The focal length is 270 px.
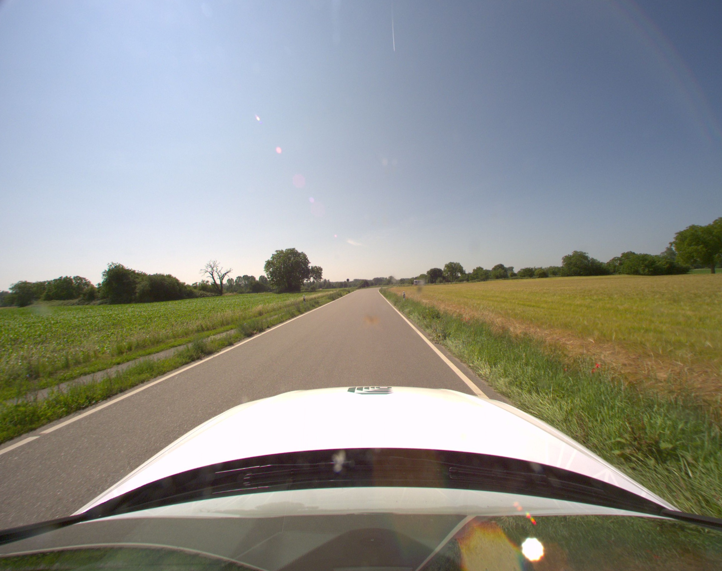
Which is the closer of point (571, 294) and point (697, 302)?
point (697, 302)

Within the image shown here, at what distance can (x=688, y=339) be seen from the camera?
589cm

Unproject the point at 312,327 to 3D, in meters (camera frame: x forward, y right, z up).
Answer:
(10.33, -2.03, -1.65)

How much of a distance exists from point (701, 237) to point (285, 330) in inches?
4555

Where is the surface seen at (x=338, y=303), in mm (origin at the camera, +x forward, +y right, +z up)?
(24485, -2466, -1721)

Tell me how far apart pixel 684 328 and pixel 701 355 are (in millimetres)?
3644

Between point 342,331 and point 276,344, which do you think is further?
point 342,331

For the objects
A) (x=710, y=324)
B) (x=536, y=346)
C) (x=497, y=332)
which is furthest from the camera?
(x=710, y=324)

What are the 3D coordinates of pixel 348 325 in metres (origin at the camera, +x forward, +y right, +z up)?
(10.51, -0.70, -1.60)

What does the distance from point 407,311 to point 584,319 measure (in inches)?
273

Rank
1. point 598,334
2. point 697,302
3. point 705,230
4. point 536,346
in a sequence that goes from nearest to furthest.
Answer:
point 536,346 < point 598,334 < point 697,302 < point 705,230

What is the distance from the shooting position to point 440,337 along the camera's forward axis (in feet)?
23.9

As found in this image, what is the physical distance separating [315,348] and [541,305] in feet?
46.4

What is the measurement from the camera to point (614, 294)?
18.6 meters

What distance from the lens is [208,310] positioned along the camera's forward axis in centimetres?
3236

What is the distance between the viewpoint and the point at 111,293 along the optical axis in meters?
71.0

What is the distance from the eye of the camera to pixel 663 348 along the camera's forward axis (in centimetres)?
513

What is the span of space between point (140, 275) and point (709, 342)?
9652 centimetres

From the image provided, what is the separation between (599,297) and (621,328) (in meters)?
11.9

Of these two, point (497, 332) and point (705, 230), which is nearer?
point (497, 332)

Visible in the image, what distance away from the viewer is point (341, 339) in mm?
7663

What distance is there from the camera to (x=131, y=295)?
7033 cm

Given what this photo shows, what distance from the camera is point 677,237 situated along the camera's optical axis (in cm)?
7891
